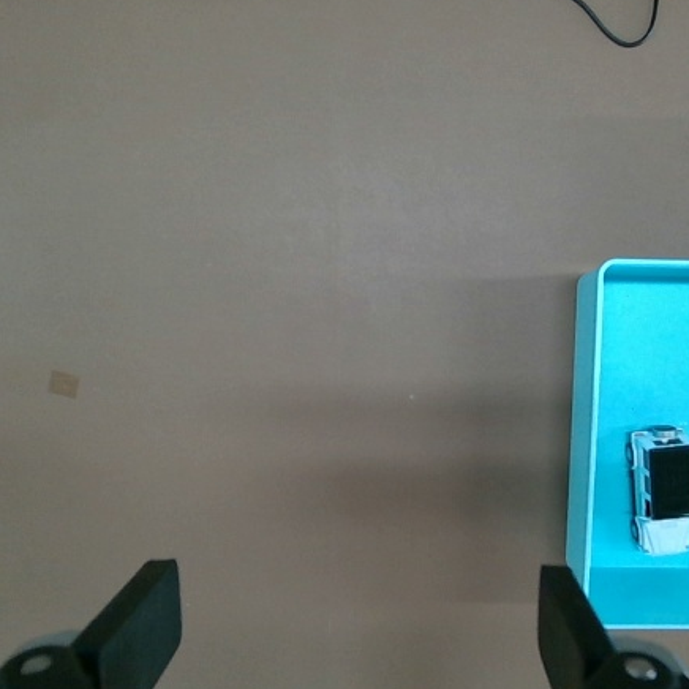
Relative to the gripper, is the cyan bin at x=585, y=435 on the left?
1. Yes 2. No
2. No
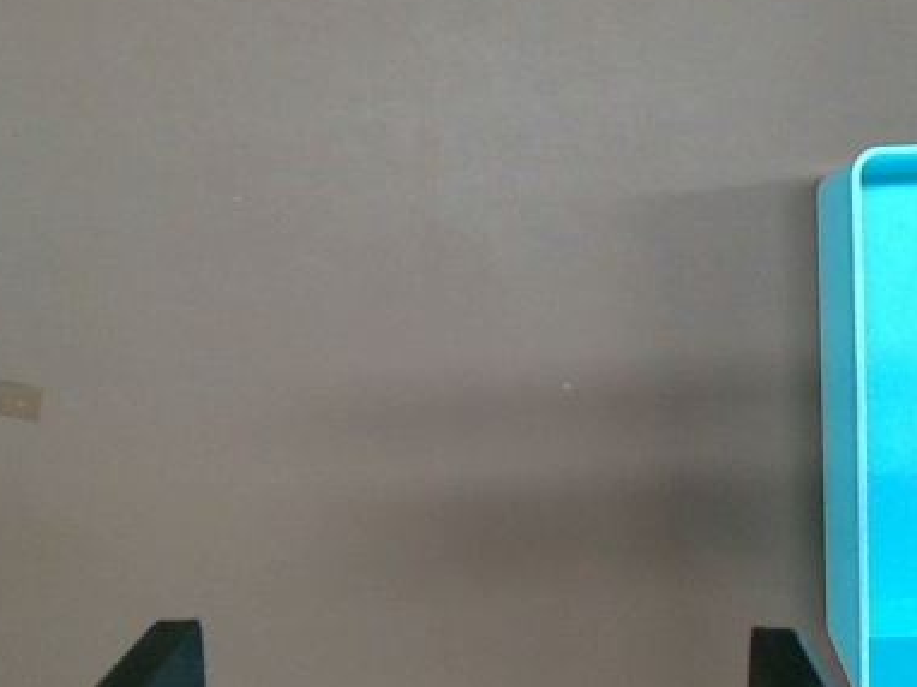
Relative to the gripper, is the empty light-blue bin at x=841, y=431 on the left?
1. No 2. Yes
1. No
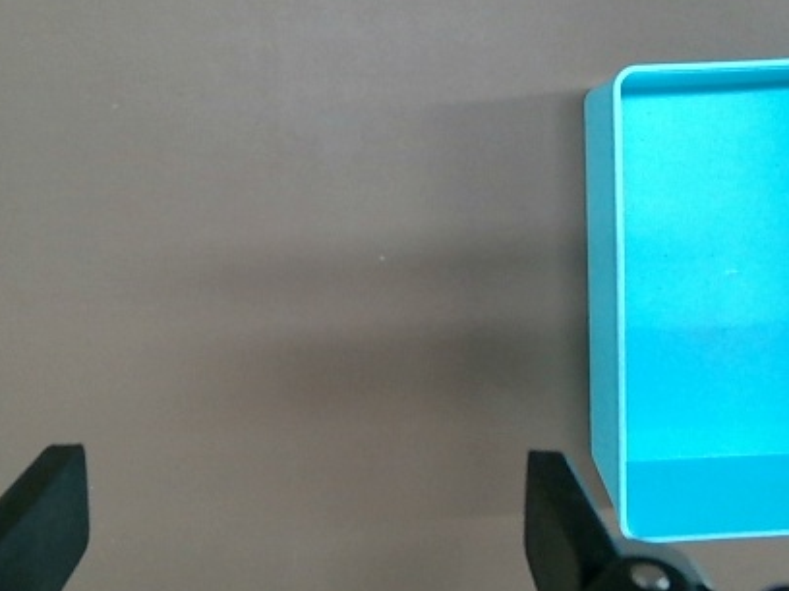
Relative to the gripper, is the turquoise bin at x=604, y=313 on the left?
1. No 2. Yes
1. No
